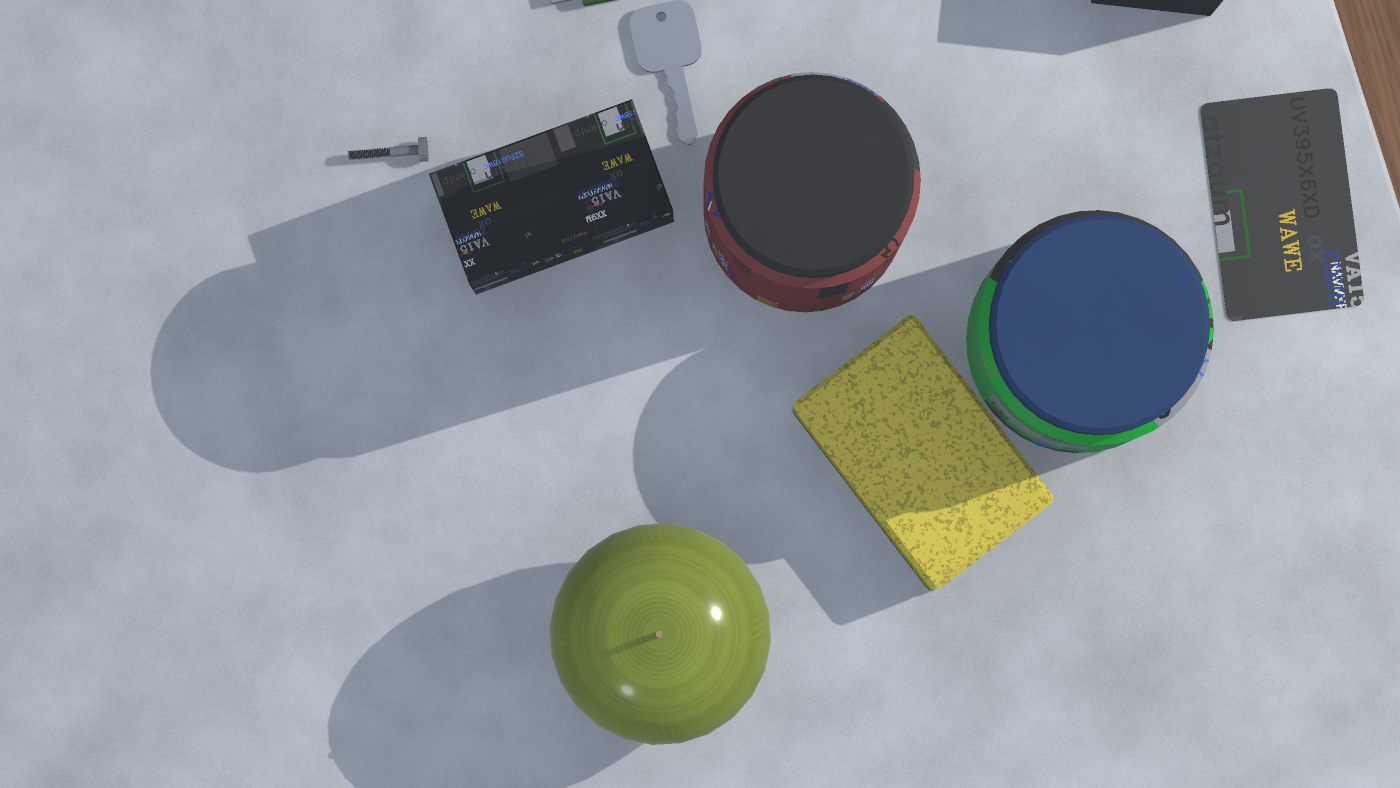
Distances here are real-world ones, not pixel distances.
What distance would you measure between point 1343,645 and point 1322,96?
0.214 m

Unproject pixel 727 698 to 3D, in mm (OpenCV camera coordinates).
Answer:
(10, 114, 1622)

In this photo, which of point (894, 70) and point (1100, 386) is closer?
point (1100, 386)

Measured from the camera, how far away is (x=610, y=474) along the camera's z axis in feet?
5.538

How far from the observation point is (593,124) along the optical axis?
5.396 ft

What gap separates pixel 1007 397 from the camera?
1.609m

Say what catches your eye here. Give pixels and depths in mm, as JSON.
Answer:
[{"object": "bolt", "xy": [394, 151], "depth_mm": 1688}, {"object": "sponge", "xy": [922, 453], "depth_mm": 1659}]

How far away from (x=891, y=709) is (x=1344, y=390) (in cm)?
21.6

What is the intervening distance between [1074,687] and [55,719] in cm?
39.6

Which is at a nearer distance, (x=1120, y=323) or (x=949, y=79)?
(x=1120, y=323)

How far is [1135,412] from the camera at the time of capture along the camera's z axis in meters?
1.591

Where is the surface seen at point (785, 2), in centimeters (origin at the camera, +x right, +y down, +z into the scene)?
(3.3, -15.3, 169.8)

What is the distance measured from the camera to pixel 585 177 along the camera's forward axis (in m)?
1.644

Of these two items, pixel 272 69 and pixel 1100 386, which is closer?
pixel 1100 386

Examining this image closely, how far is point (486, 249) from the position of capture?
164.2 centimetres

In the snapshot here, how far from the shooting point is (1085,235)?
159.4cm

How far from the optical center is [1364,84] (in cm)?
248.8

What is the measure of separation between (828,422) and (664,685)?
126mm
